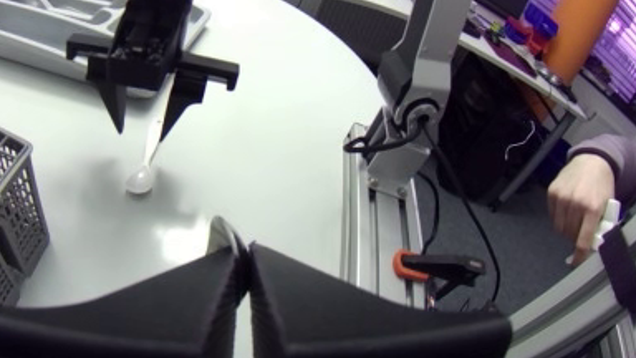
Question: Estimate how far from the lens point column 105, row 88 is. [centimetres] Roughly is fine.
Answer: About 30 centimetres from the camera.

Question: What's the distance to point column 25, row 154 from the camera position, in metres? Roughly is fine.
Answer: Its depth is about 0.19 metres.

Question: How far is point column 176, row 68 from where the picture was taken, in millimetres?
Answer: The depth is 299 millimetres.

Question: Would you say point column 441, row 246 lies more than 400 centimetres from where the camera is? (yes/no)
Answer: no

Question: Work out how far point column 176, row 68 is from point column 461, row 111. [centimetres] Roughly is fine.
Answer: Around 185 centimetres, point to point.

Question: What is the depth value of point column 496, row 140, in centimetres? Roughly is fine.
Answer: It's roughly 164 centimetres from the lens.

